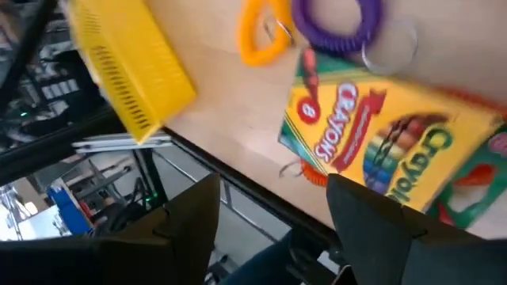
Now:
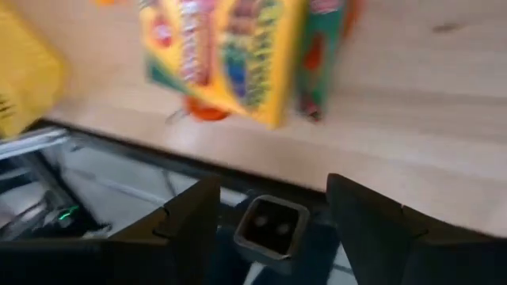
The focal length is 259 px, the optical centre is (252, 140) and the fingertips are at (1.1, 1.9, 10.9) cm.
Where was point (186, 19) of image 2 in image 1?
[339, 111]
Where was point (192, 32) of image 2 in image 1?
[341, 123]
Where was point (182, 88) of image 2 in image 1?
[310, 158]
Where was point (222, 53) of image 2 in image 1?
[371, 153]
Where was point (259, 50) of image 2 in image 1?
[410, 165]
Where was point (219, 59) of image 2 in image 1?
[365, 156]
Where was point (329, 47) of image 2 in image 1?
[501, 176]
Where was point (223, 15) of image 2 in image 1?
[384, 123]
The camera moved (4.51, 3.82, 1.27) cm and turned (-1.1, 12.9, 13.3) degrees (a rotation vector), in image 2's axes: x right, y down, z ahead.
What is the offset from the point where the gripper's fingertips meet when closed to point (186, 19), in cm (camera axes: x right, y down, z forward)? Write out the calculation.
In image 1: (339, 111)
Lens distortion: small
Corrected for the turn = (339, 111) rotated by (1.1, -12.9, -13.3) degrees = (269, 95)
Disparity in x = 269 - 186 = 83 px
Pixels from centre = 269 - 252 = 17 px
Depth = (focal length · move right - pixels from centre · move ahead) / disparity = (259 · 4.51 - 17 · 1.27) / 83 = (1168.09 - 21.59) / 83 = 1146.5 / 83 = 13.8 cm
Right of the camera = (x - centre x) · depth / focal length = (186 - 252) · 13.8 / 259 = -3.5 cm
Down from the camera = (y - centre y) · depth / focal length = (19 - 140) · 13.8 / 259 = -6.4 cm
From the fingertips = (right, down, depth) - fingertips = (-3.5, -6.4, 13.8) - (1.1, 1.9, 10.9) = (-4.6, -8.3, 2.9) cm
Between the fingers? no
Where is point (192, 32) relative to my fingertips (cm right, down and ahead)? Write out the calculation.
In image 1: (341, 123)
Lens distortion: small
Corrected for the turn = (341, 123) rotated by (1.1, -12.9, -13.3) degrees = (274, 106)
Disparity in x = 274 - 192 = 82 px
Pixels from centre = 274 - 252 = 22 px
Depth = (focal length · move right - pixels from centre · move ahead) / disparity = (259 · 4.51 - 22 · 1.27) / 82 = (1168.09 - 27.94) / 82 = 1140.15 / 82 = 13.9 cm
Right of the camera = (x - centre x) · depth / focal length = (192 - 252) · 13.9 / 259 = -3.2 cm
Down from the camera = (y - centre y) · depth / focal length = (32 - 140) · 13.9 / 259 = -5.8 cm
From the fingertips = (right, down, depth) - fingertips = (-3.2, -5.8, 13.9) - (1.1, 1.9, 10.9) = (-4.3, -7.7, 3.0) cm
Between the fingers? no
